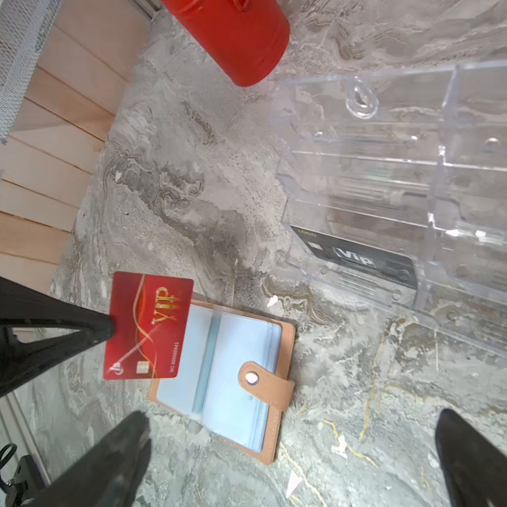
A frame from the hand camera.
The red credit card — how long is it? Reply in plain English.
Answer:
Roughly 7.0 cm.
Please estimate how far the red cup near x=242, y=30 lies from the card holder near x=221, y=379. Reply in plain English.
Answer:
About 32.2 cm, straight-line.
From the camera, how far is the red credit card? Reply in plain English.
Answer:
The red credit card sits about 20.8 cm away.
